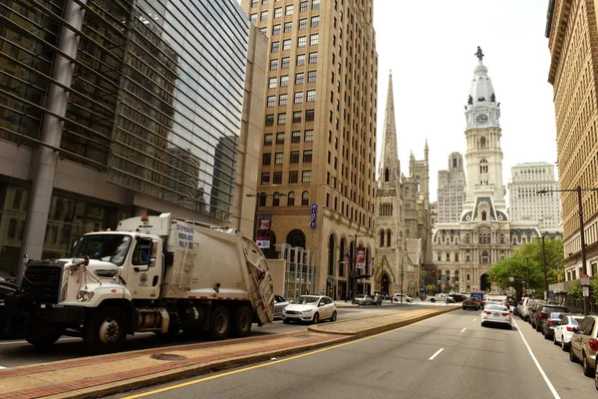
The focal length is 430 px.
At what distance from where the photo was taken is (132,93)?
2552 cm

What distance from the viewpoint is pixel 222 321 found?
14.5 meters

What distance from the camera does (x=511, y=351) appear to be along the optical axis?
15.9 meters

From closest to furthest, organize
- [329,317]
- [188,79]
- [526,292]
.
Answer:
[329,317], [188,79], [526,292]

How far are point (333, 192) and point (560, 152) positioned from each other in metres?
34.5

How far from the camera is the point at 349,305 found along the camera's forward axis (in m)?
49.4

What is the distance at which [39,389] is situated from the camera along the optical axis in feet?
21.7

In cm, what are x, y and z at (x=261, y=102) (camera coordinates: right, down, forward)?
(-391, -1017, 4481)

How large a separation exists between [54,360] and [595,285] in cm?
3195

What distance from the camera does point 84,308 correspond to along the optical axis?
32.6 feet

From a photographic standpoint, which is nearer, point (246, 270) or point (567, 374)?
point (567, 374)

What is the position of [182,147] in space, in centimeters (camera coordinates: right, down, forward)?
(-840, -379, 3098)

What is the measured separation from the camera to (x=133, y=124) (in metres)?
25.9

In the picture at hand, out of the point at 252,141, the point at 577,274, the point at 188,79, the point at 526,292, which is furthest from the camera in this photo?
the point at 526,292

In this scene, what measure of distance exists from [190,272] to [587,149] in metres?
44.7

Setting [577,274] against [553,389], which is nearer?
[553,389]

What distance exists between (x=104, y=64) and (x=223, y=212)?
52.6 feet

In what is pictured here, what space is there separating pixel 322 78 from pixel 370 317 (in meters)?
40.1

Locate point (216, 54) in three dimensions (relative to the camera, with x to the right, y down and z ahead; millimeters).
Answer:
(-6770, -11940, 35250)

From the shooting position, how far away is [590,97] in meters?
40.2

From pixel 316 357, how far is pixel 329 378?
2722 mm

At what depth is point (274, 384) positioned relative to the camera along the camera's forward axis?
8445 mm

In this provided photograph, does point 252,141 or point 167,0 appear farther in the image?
point 252,141
